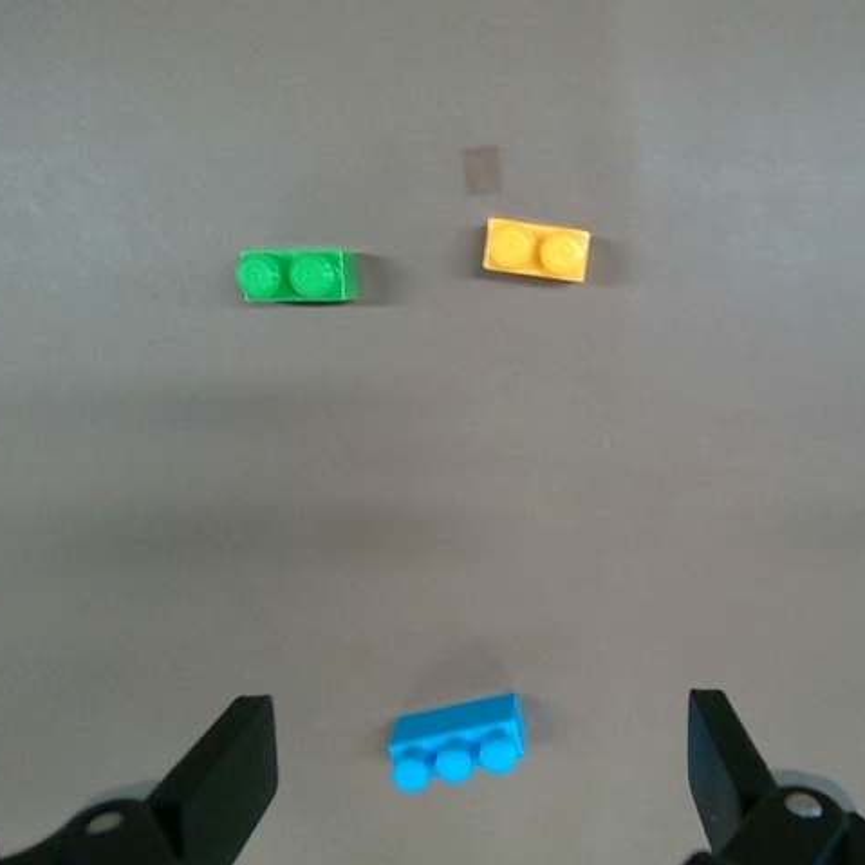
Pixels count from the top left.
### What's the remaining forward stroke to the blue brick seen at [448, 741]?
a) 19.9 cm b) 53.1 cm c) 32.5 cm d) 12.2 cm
c

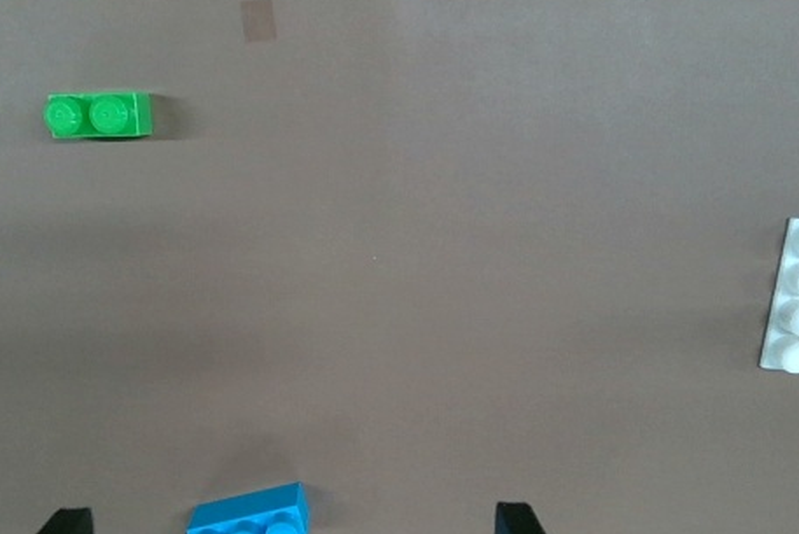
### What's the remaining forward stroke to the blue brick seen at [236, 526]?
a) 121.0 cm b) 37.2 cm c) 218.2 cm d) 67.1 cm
b

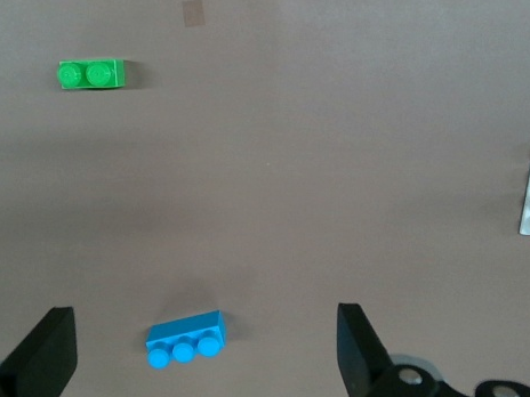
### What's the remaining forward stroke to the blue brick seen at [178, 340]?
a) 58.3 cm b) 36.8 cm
b

